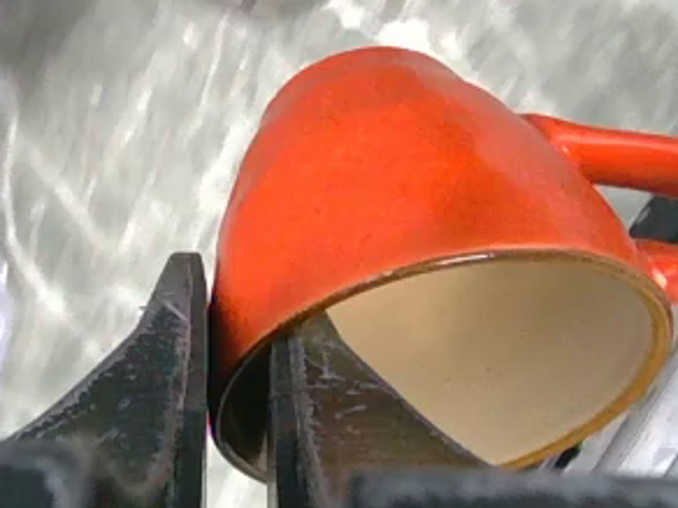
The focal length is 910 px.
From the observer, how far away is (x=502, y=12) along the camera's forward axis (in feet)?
1.32

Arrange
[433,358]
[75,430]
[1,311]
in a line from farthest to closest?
1. [1,311]
2. [433,358]
3. [75,430]

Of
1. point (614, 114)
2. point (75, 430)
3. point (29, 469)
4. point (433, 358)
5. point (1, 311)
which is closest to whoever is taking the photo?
point (29, 469)

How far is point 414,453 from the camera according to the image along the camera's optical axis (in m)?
0.08

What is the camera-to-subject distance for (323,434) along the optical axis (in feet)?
0.27

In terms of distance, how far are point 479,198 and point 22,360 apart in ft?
0.98

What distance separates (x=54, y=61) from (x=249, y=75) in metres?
0.08

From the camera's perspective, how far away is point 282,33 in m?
0.38

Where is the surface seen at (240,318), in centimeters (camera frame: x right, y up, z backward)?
(-1.3, -0.8, -11.7)

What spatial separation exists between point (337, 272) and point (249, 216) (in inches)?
0.89

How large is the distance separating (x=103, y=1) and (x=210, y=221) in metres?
0.10

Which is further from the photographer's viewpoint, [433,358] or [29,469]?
[433,358]

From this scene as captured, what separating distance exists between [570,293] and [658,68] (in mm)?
313

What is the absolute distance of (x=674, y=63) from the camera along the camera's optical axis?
0.42 m

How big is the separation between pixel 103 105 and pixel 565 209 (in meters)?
0.29

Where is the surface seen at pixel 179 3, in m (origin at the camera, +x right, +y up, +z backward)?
(-0.067, 0.106, -0.373)

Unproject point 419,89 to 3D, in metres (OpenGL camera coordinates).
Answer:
(0.012, 0.024, -0.133)

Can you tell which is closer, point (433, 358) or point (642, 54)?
point (433, 358)

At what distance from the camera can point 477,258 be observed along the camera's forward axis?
105mm

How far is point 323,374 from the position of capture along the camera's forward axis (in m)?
0.10

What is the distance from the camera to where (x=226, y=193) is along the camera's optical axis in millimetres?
381

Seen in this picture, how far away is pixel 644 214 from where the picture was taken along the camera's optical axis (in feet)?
1.39
